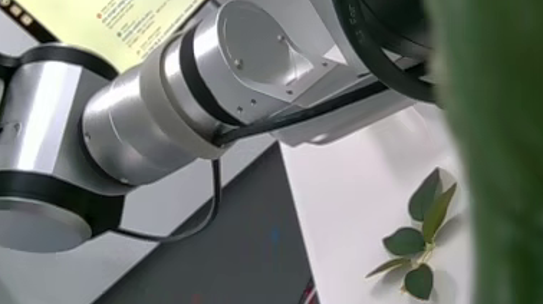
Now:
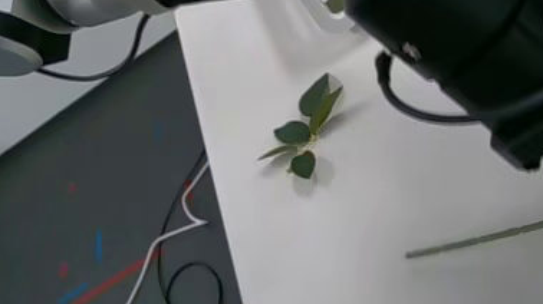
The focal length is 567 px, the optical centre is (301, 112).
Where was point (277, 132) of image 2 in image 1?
[387, 242]
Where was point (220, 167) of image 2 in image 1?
[327, 289]
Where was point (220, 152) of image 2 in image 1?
[327, 272]
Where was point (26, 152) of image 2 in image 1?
[153, 265]
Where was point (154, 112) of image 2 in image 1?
[270, 217]
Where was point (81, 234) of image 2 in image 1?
out of view
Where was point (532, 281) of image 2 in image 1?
out of view
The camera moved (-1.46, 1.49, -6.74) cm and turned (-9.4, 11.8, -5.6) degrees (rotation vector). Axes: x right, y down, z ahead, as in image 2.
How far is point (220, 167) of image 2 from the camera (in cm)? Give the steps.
Match in image 1: (327, 289)
Lens distortion: small
With the camera's turn undone = (327, 289) rotated by (9.4, -11.8, 5.6) degrees = (198, 189)
Disparity in x = 198 − 220 = -22 px
Pixels from centre = 198 − 301 = -103 px
Depth = (focal length × move right − pixels from centre × move ahead) ÷ disparity = (567 × (-1.46) − (-103) × (-6.74)) ÷ (-22) = (-827.82 − 694.22) ÷ (-22) = -1522.04 ÷ (-22) = 69.2 cm
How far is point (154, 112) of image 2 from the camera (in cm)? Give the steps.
Match in image 1: (270, 217)
Lens distortion: small
With the camera's turn undone = (270, 217) rotated by (9.4, -11.8, 5.6) degrees = (145, 115)
Disparity in x = 145 − 154 = -9 px, too small to triangulate
Estimated depth ≈ 235.9 cm
